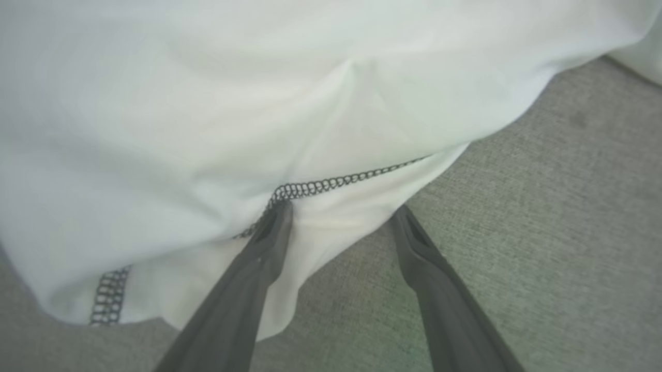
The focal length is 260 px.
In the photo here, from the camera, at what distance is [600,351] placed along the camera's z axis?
0.087 metres

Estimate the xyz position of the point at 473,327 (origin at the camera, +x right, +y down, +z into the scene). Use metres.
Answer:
(0.033, 0.034, 0.060)

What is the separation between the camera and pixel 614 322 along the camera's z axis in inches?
3.45

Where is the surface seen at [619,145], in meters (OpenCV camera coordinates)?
(0.115, -0.016, 0.097)

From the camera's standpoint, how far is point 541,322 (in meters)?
0.090

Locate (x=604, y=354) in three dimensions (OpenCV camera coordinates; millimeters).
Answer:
(100, 62, 87)

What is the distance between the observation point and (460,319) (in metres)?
0.062

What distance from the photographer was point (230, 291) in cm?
6.8

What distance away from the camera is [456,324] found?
0.203 feet

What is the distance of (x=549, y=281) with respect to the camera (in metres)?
0.091

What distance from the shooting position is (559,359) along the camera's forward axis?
0.289 feet

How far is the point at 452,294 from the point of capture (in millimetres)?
68
